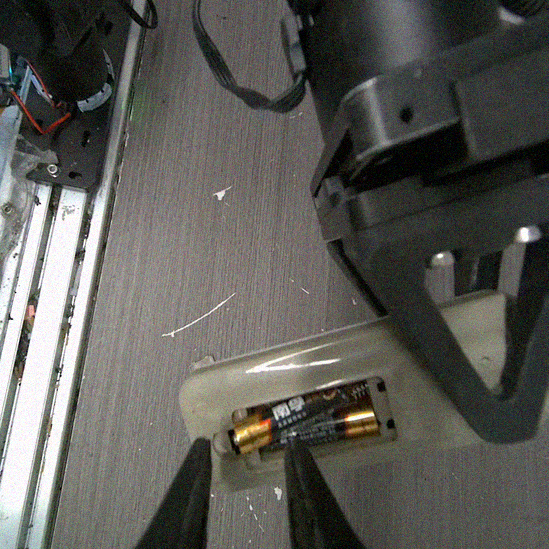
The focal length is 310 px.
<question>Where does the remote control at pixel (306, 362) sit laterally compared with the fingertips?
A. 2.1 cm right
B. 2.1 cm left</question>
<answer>A.</answer>
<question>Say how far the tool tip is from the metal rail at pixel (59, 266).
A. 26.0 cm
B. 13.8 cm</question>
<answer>A.</answer>
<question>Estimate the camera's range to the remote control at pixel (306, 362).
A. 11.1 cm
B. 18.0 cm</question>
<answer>A.</answer>
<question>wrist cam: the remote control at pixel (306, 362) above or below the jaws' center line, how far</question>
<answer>1.2 cm up.</answer>
